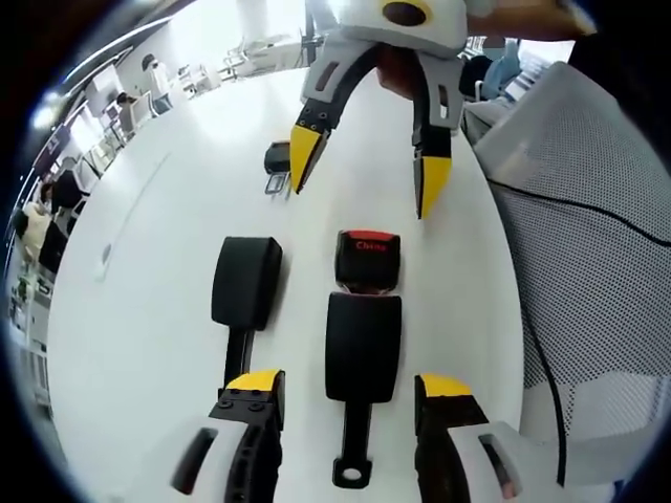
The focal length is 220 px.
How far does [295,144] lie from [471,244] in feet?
0.592

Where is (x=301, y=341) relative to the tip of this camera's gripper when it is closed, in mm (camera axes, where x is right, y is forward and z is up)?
(-37, 44, 2)

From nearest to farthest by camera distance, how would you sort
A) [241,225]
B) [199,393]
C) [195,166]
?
[199,393] → [241,225] → [195,166]

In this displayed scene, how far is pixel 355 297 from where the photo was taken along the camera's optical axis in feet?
0.467

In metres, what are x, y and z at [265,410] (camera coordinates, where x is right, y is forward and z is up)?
(-0.030, 0.068, -0.055)

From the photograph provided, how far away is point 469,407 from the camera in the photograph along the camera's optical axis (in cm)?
6.4

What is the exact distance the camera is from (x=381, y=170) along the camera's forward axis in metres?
0.229

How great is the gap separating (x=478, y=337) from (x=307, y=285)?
0.498 feet

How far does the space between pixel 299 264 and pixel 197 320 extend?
10.8 cm

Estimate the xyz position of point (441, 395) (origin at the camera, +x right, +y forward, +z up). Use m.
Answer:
(0.041, 0.076, -0.055)

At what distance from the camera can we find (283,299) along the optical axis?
0.172 m

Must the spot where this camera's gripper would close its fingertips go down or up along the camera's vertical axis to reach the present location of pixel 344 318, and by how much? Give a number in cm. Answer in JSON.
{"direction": "up", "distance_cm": 2.6}

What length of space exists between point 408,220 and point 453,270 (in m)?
0.063

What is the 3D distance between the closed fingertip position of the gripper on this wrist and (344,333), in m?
0.024

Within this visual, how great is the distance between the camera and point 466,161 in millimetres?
243

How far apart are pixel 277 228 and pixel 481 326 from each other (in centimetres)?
20.5

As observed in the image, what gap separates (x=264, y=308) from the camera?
0.513 feet

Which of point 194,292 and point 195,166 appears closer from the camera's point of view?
point 194,292

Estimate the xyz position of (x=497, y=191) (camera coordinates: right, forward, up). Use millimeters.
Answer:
(205, 234, 102)

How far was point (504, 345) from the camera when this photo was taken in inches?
5.99

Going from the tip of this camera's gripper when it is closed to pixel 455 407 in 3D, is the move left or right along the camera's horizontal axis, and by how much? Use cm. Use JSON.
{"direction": "right", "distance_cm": 3.9}

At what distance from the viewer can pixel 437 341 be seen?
0.518 feet

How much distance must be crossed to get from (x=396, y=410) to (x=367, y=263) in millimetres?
114

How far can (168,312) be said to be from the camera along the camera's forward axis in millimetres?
164

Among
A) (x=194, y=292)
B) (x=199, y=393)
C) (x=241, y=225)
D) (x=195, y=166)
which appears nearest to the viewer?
(x=199, y=393)

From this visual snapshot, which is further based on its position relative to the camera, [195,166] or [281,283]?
[195,166]
